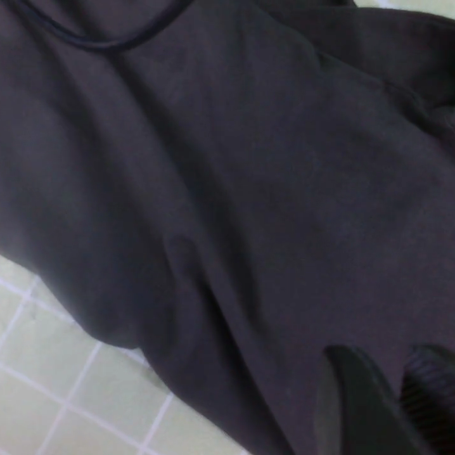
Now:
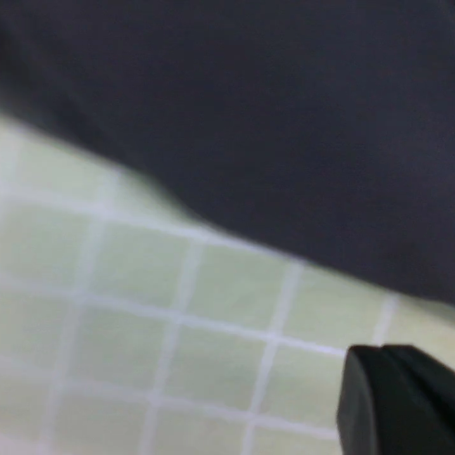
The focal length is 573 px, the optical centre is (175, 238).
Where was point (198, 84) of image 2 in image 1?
out of view
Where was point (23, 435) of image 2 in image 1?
out of view
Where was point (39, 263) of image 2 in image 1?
out of view
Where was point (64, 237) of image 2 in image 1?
out of view
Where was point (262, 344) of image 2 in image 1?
out of view
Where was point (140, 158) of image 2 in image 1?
out of view
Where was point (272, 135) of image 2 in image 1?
out of view
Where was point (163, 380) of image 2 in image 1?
out of view
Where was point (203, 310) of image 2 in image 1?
out of view
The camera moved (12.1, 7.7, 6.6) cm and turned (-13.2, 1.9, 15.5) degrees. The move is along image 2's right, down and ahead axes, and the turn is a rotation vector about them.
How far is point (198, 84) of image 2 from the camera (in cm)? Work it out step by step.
Match in image 1: out of view, so can't triangulate
Depth by eye: about 24.8 cm
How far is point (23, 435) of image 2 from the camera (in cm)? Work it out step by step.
Match in image 1: out of view, so can't triangulate
Depth by eye: about 27.9 cm
